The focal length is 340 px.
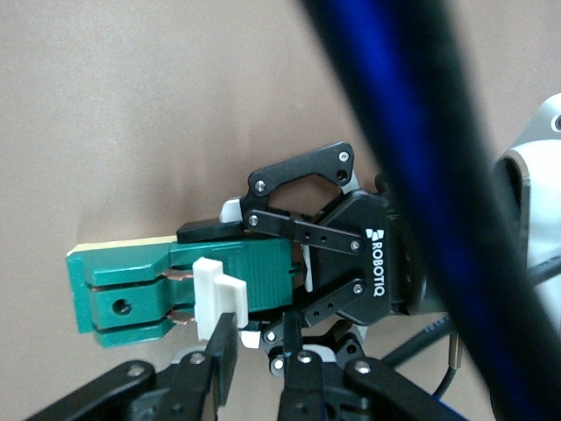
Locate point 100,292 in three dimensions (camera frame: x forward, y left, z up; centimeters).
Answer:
(15.7, 8.5, -3.8)

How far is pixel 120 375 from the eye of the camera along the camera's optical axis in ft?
0.35

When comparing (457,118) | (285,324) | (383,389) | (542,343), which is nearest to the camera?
(383,389)

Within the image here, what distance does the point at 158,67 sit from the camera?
7.33 inches

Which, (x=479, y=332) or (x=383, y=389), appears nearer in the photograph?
(x=383, y=389)

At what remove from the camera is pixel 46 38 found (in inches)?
6.75

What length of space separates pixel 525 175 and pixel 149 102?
0.18m

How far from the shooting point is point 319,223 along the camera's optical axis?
19.3cm

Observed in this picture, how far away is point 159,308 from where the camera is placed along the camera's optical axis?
0.17 m

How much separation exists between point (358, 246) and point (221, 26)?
5.73 inches

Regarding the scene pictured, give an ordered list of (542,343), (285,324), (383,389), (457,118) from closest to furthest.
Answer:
(383,389) → (285,324) → (542,343) → (457,118)

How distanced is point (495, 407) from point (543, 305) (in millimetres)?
75

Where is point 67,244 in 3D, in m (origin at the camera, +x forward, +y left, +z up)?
(0.191, 0.122, -0.018)

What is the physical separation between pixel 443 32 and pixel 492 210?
11.0 centimetres

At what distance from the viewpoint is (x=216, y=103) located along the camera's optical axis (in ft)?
0.65

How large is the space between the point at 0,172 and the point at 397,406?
21.2 centimetres

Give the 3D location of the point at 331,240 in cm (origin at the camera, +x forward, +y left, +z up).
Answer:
(18.6, -2.7, -1.6)

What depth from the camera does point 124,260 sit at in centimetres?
16.6

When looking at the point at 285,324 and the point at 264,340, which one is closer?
the point at 285,324

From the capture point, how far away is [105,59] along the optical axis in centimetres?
17.9

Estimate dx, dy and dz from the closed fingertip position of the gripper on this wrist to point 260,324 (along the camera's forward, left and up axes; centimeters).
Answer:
(3.5, 0.2, -0.6)

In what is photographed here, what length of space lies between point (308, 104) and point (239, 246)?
0.319 feet

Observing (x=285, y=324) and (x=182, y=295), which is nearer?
(x=285, y=324)

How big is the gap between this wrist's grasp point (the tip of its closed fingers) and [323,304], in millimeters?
45

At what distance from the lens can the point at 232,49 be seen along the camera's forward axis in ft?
0.64

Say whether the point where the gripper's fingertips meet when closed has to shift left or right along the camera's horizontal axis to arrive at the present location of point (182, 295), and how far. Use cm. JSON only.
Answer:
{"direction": "left", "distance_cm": 4.3}

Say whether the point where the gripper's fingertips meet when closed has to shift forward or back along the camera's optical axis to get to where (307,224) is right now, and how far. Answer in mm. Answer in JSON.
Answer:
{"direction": "forward", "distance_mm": 21}
